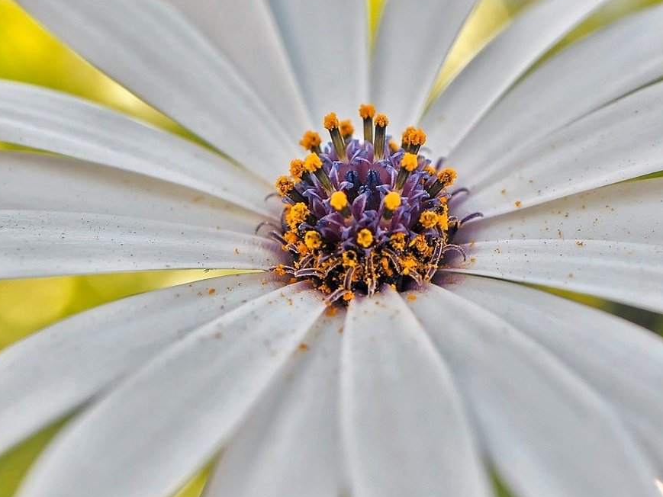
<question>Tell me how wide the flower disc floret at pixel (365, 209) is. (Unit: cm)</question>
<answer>1.2 centimeters</answer>
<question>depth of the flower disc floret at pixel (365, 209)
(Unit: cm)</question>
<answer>10.1 centimeters</answer>
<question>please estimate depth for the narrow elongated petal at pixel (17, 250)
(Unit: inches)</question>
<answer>3.3 inches</answer>
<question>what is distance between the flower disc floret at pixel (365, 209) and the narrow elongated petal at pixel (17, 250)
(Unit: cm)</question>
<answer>2.5 centimeters</answer>
